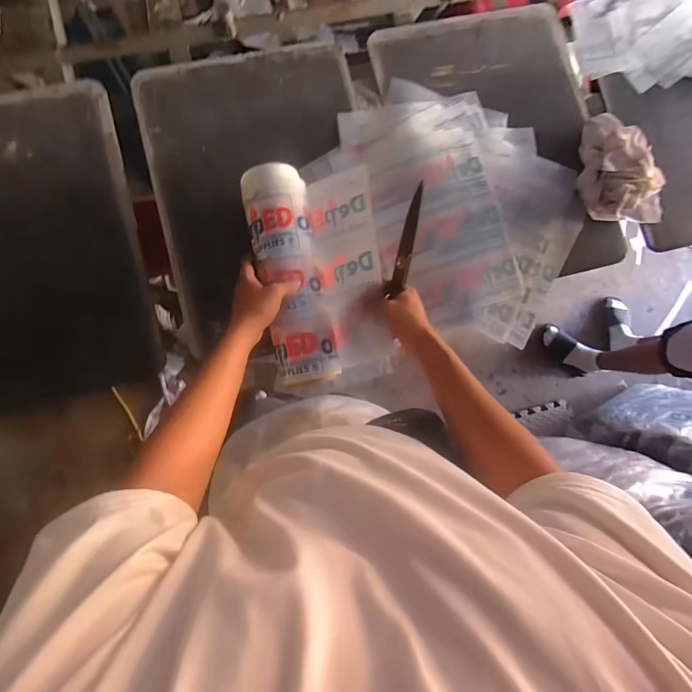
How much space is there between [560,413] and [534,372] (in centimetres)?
19.4

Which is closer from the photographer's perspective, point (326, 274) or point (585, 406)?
point (326, 274)

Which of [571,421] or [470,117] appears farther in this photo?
[571,421]

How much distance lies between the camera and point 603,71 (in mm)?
758

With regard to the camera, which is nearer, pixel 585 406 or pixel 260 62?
pixel 260 62

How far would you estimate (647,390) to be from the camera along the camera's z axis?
147.0 centimetres

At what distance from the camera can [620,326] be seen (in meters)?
1.444

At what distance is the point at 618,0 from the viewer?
743mm

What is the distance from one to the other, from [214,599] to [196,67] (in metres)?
0.831

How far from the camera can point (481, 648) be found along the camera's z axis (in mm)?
187

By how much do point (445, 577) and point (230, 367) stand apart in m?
0.335

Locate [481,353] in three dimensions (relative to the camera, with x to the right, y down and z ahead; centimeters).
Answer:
(51.2, 2.9, 138.1)

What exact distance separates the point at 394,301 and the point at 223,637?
425 mm

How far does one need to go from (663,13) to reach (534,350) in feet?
3.289

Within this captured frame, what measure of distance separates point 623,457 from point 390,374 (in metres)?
0.786

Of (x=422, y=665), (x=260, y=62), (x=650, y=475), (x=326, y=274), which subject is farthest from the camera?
(x=650, y=475)

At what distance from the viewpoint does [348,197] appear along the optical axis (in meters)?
0.609

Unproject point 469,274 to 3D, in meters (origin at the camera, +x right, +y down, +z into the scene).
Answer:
(0.226, -0.132, 0.669)

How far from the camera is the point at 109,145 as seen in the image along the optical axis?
657 mm

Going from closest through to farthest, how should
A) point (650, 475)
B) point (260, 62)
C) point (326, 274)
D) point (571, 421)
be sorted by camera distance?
1. point (326, 274)
2. point (260, 62)
3. point (650, 475)
4. point (571, 421)

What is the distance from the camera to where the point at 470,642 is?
190mm

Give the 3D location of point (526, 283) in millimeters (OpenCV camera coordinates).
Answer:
(340, -118, 689)

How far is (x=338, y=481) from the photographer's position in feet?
1.064
